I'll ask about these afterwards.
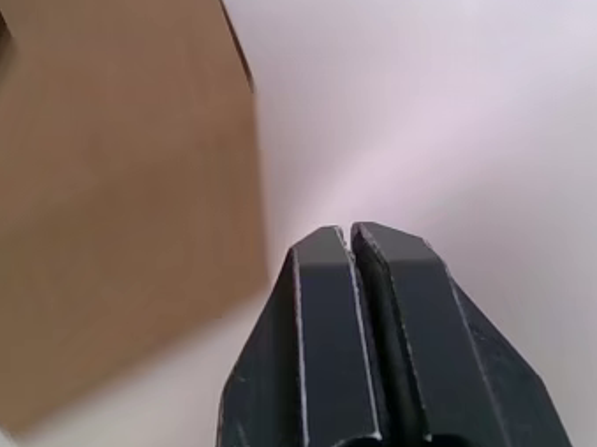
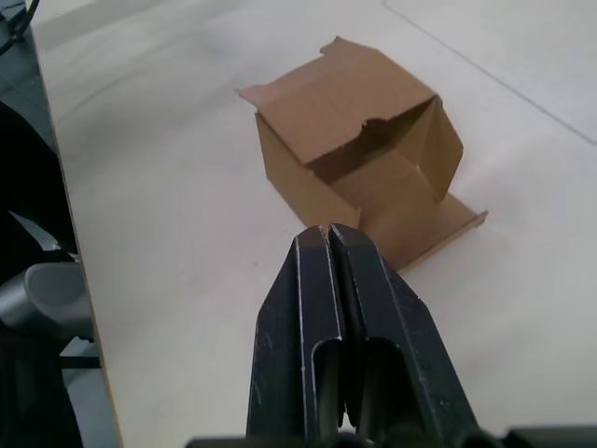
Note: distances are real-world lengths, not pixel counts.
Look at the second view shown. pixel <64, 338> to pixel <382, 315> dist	46.9 centimetres
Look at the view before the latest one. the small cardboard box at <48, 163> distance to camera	10.9 centimetres
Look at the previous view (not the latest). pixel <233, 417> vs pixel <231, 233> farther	pixel <231, 233>
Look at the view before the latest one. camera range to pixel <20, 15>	9.9 centimetres
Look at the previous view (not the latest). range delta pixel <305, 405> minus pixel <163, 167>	-5.8 centimetres
